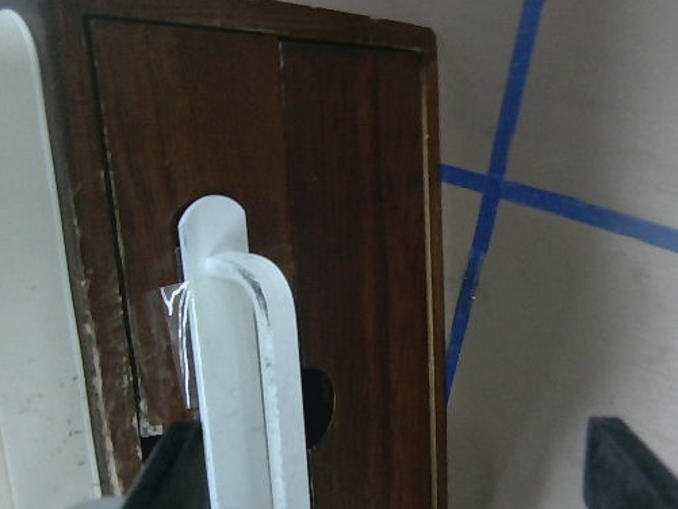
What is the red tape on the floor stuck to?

The tape is blue, not red.

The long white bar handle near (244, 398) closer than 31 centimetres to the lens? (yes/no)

yes

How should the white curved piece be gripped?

Close the gripper gently across its narrow width and keep clear of the loose clear plastic on its side.

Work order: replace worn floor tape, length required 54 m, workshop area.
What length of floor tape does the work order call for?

The work order calls for 54 m of floor tape.

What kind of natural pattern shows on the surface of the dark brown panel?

Woodgrain

